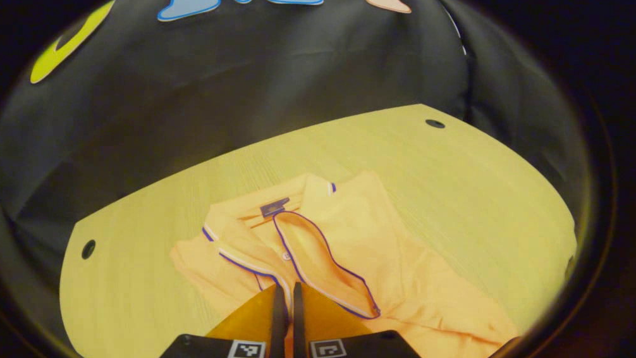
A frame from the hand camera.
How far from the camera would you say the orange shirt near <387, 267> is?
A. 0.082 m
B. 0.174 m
B
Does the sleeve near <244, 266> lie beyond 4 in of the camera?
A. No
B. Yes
B
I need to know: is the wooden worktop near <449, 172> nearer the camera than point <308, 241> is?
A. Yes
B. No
B
